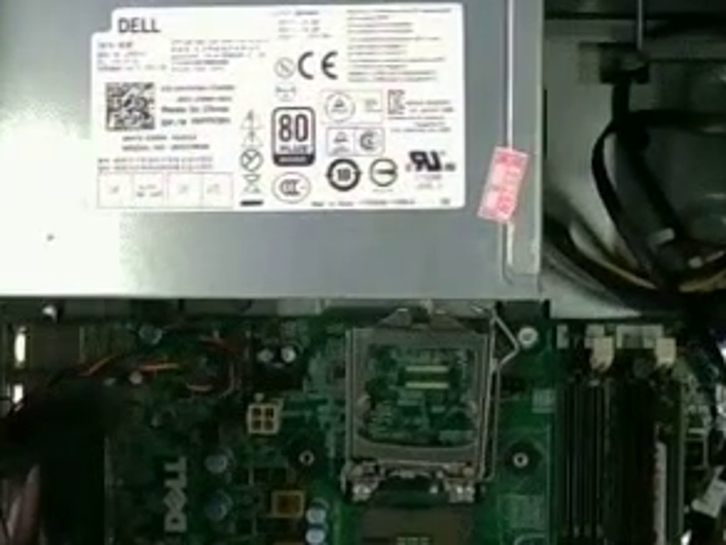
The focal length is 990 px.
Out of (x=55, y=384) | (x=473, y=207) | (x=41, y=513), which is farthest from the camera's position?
(x=55, y=384)

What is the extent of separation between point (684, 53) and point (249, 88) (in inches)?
3.58

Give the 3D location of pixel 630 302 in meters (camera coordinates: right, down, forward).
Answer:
(0.092, 0.010, 0.333)

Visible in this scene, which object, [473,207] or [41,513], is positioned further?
[41,513]

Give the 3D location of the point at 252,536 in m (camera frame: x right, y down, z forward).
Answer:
(-0.039, 0.093, 0.347)

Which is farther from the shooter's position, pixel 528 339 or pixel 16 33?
pixel 528 339

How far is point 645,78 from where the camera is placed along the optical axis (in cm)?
35.1

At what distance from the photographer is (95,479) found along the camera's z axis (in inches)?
11.64

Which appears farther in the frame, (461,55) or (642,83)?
(642,83)

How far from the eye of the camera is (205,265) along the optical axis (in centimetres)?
20.6

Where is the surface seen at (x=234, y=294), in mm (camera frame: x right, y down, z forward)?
(-26, 5, 206)

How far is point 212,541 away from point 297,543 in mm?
30

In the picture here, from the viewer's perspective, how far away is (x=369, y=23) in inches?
8.08

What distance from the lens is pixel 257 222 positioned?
0.675ft

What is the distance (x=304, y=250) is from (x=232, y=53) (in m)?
0.044

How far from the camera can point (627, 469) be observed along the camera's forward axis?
13.28 inches

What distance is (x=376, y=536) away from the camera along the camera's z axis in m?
0.343

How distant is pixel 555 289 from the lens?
353 millimetres

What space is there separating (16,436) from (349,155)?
4.61 inches

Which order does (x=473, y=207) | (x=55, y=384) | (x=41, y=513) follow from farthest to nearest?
(x=55, y=384) → (x=41, y=513) → (x=473, y=207)

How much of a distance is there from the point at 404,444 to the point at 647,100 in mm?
151

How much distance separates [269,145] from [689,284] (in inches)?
7.18

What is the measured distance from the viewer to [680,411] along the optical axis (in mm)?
307
